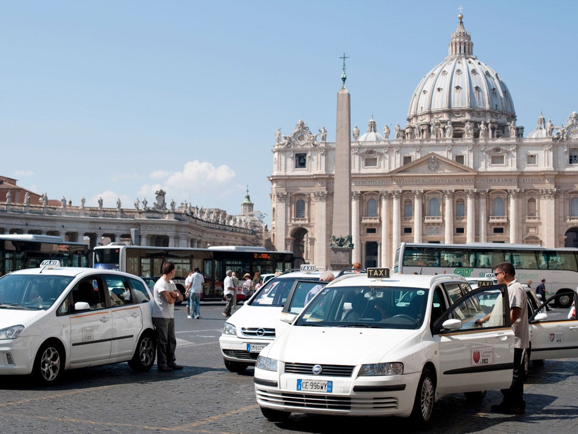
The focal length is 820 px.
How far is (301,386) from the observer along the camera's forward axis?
25.6 ft

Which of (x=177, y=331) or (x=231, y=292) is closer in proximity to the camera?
(x=177, y=331)

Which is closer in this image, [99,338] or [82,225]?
[99,338]

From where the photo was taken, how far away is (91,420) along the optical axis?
8312 mm

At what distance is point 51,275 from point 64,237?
192 ft

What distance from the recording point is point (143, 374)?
39.3ft

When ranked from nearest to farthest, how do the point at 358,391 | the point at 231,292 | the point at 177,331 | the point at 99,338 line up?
the point at 358,391
the point at 99,338
the point at 177,331
the point at 231,292

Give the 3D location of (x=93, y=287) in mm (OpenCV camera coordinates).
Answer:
(-2758, 988, 11512)

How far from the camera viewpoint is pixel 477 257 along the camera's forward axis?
40930 millimetres

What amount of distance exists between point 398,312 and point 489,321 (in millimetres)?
1284

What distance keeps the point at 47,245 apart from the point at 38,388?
26.3 m

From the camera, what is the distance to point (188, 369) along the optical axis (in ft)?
41.2

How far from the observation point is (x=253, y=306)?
1342 cm

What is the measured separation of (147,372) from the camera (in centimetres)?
1219

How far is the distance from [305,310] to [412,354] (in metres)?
1.59

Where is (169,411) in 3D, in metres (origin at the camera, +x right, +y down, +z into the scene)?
(-1.31, 2.13, 8.97)

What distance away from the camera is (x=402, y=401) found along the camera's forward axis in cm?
776

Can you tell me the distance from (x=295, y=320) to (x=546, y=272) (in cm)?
3465

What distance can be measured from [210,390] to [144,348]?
2.02m

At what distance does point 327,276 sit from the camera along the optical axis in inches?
585

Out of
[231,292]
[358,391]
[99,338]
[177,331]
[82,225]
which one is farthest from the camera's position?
[82,225]

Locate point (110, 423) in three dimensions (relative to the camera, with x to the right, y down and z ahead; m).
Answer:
(-1.79, 2.07, 8.16)

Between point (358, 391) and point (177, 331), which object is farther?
point (177, 331)
